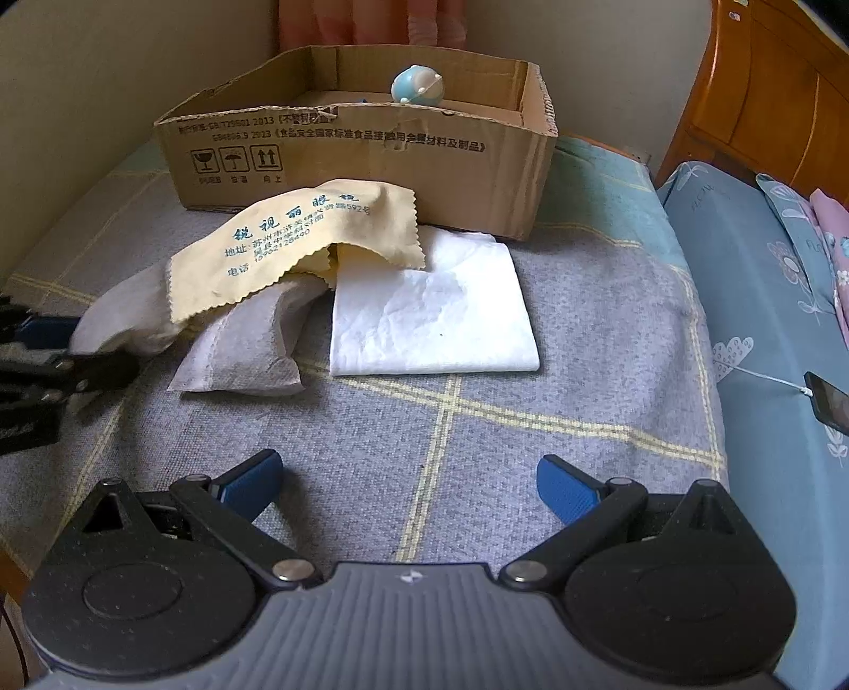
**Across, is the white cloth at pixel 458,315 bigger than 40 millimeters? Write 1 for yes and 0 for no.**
1

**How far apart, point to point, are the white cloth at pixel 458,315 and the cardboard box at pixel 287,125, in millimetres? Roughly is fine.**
About 146 millimeters

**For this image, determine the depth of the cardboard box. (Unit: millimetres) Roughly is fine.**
About 188 millimeters

